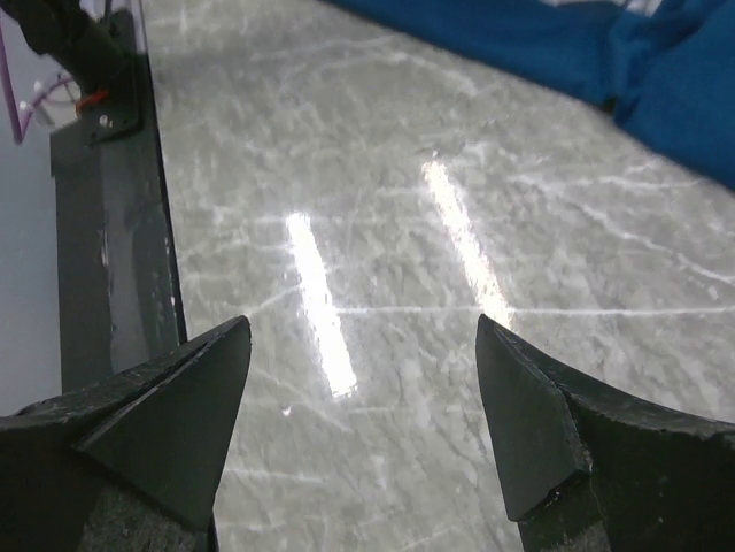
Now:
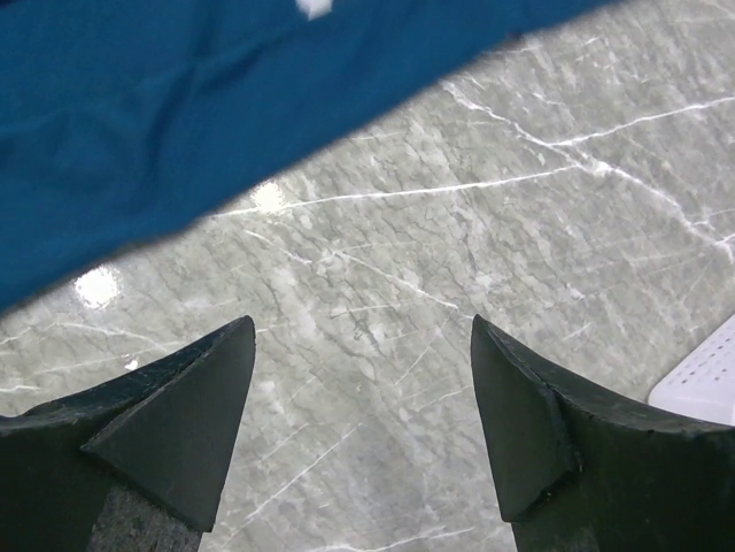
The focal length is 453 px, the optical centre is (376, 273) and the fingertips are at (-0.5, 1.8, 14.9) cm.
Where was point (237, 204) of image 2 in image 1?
[387, 301]
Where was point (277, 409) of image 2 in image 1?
[381, 484]
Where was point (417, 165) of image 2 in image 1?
[555, 286]
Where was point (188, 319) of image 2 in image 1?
[332, 386]
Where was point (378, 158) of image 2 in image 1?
[516, 277]
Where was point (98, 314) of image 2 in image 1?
[275, 365]
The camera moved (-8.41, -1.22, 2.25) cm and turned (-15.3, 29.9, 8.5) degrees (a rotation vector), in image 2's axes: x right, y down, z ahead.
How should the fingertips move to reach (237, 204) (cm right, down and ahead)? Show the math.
Same point in image 1: (387, 301)
Lens distortion: small
Corrected for the turn = (387, 301) rotated by (15.3, -29.9, -8.5) degrees = (122, 189)
Disparity in x = 122 - 237 = -115 px
Pixels from centre = 122 - 376 = -254 px
Depth = (focal length · move right - pixels from centre · move ahead) / disparity = (453 · (-8.41) - (-254) · 2.25) / (-115) = (-3809.73 - (-571.5)) / (-115) = -3238.23 / (-115) = 28.2 cm
Right of the camera = (x - centre x) · depth / focal length = (237 - 376) · 28.2 / 453 = -8.7 cm
Down from the camera = (y - centre y) · depth / focal length = (204 - 273) · 28.2 / 453 = -4.3 cm
Offset = (right, down, depth) - fingertips = (-8.7, -4.3, 28.2) - (-0.5, 1.8, 14.9) = (-8.2, -6.1, 13.3) cm
Between the fingers? no
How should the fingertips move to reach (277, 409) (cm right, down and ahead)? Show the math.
Same point in image 1: (381, 484)
Lens distortion: small
Corrected for the turn = (381, 484) rotated by (15.3, -29.9, -8.5) degrees = (159, 380)
Disparity in x = 159 - 277 = -118 px
Pixels from centre = 159 - 376 = -217 px
Depth = (focal length · move right - pixels from centre · move ahead) / disparity = (453 · (-8.41) - (-217) · 2.25) / (-118) = (-3809.73 - (-488.25)) / (-118) = -3321.48 / (-118) = 28.1 cm
Right of the camera = (x - centre x) · depth / focal length = (277 - 376) · 28.1 / 453 = -6.1 cm
Down from the camera = (y - centre y) · depth / focal length = (409 - 273) · 28.1 / 453 = 8.4 cm
Offset = (right, down, depth) - fingertips = (-6.1, 8.4, 28.1) - (-0.5, 1.8, 14.9) = (-5.6, 6.6, 13.2) cm
Between the fingers? no
